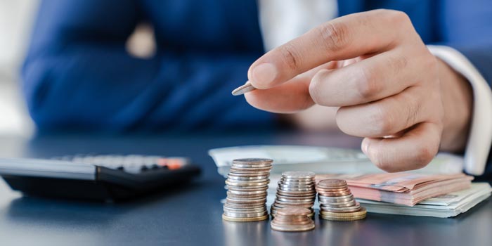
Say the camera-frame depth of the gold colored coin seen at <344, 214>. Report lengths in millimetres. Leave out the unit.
455
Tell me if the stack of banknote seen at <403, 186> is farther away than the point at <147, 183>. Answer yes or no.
no
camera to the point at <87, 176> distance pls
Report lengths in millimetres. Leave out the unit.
502
